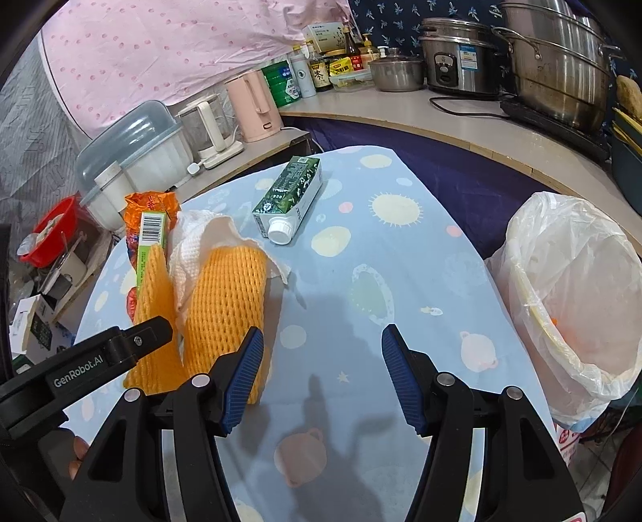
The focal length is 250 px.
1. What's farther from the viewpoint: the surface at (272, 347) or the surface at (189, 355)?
the surface at (272, 347)
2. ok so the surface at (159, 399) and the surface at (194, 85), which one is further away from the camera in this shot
the surface at (194, 85)
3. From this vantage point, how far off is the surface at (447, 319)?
197 mm
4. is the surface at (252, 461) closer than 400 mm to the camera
yes
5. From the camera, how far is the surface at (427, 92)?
577 mm
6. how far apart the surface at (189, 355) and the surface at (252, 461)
101 mm
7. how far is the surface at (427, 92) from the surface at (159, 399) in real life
875 mm
